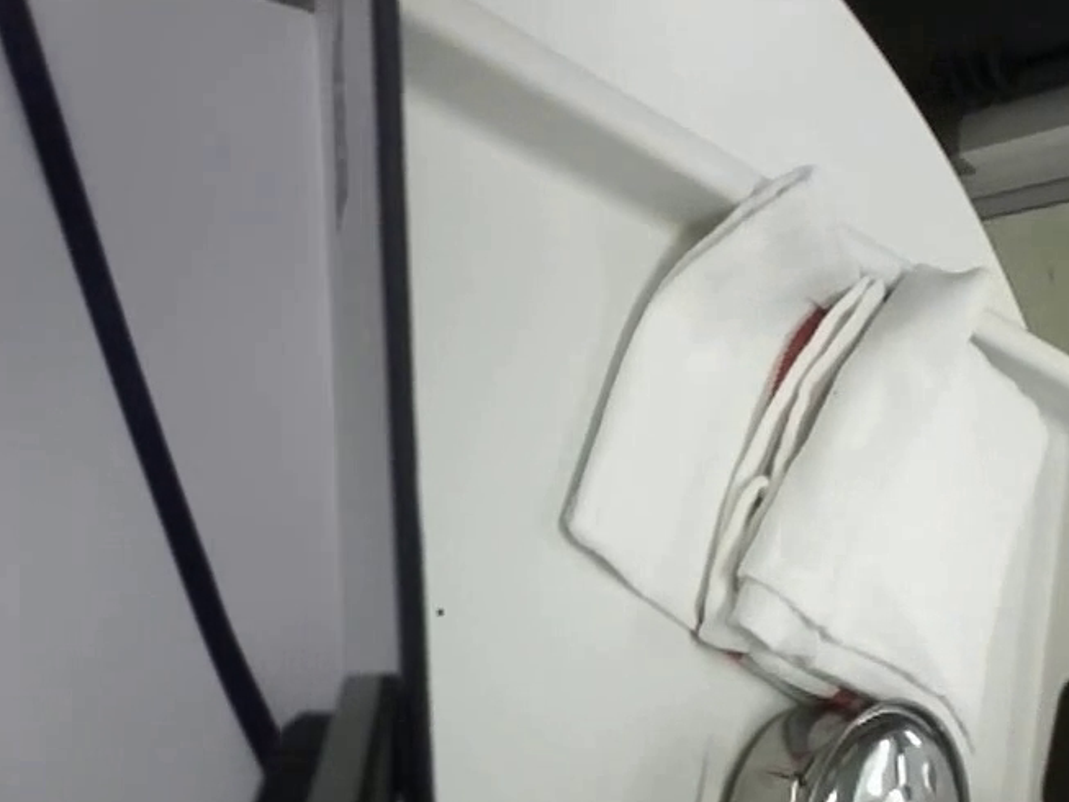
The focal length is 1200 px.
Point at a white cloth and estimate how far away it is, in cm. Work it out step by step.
Position in the image: (771, 264)
Edge pixels: (619, 576), (810, 171)
Size in pixels = √((810 − 619)² + (576 − 171)²) = 448 px
True size ≈ 13.3 cm
Depth = focal length × true size / size in pixels = 1200 × 13.3 / 448 = 35.6 cm
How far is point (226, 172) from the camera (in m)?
0.275
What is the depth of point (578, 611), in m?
0.356
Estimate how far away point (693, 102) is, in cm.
38.3
